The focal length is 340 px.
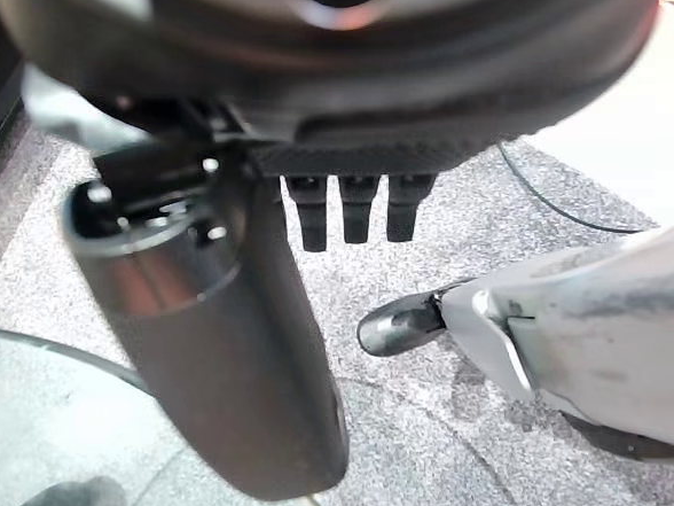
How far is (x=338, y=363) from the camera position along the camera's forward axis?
18.02 inches

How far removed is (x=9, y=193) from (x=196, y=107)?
66.1cm

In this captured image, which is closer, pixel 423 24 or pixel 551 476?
pixel 423 24

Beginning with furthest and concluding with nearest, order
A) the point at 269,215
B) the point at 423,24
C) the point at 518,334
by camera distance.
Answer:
the point at 518,334 → the point at 269,215 → the point at 423,24

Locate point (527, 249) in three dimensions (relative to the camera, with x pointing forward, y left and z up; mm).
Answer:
(496, -264, 5)

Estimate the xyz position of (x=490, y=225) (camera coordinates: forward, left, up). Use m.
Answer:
(0.507, -0.216, 0.039)

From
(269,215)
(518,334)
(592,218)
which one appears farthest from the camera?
(592,218)

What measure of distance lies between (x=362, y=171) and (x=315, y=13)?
0.032 meters

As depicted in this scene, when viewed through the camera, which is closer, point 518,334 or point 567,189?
point 518,334

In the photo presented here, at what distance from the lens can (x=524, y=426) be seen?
435 millimetres

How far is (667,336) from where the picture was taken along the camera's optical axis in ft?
0.295

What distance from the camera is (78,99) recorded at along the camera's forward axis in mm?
47

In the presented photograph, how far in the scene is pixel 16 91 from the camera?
51.5 cm

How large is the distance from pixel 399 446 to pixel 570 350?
1.212 ft

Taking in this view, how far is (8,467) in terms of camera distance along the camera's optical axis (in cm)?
42.6

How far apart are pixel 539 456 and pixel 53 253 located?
701 millimetres

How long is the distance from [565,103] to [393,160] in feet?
0.085

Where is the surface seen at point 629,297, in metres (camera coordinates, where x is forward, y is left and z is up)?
(0.098, -0.080, -0.012)

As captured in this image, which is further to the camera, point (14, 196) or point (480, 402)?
point (14, 196)

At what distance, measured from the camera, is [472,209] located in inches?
20.21

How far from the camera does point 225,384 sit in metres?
0.066

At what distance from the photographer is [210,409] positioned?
0.228 ft

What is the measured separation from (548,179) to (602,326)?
19.14 inches
